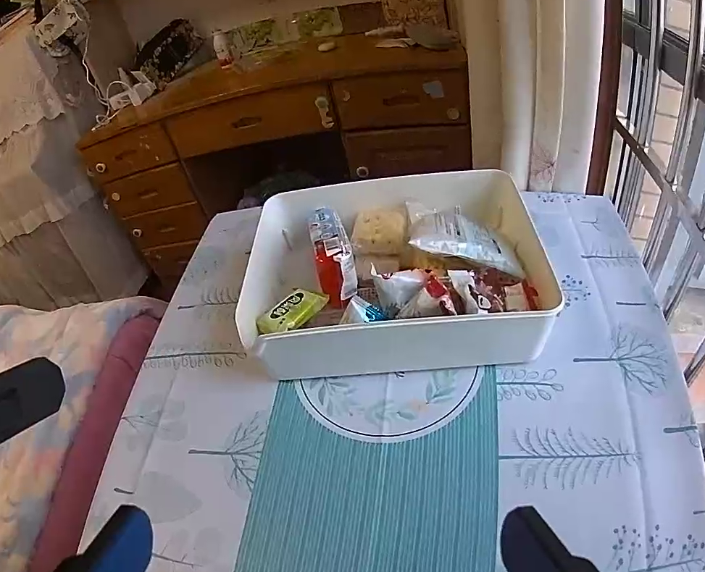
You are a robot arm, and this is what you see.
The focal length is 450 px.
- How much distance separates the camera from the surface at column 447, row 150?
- 113.8 cm
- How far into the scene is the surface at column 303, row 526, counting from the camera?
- 35.1 cm
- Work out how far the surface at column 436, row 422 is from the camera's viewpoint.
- 40.4 cm
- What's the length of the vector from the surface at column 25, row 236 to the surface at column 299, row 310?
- 146.6 cm
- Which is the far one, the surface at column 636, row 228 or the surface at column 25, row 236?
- the surface at column 25, row 236
